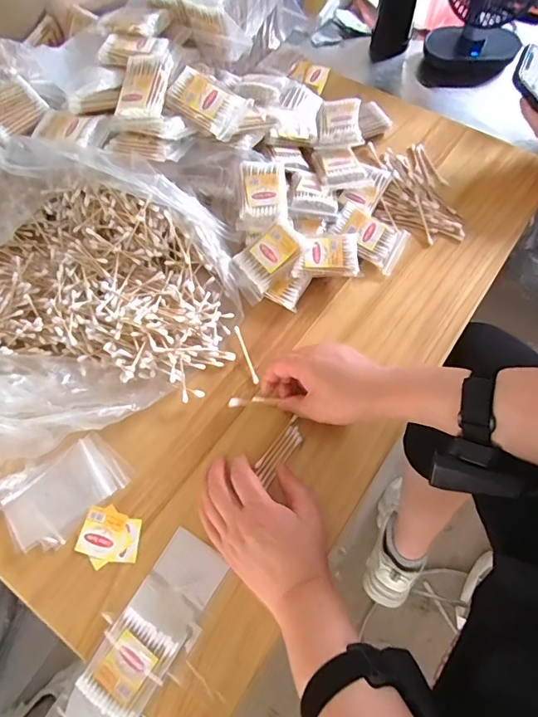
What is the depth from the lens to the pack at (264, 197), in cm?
56.1
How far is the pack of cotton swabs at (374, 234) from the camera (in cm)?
56.7
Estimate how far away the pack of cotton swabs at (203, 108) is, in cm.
53.3
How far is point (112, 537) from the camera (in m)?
0.448
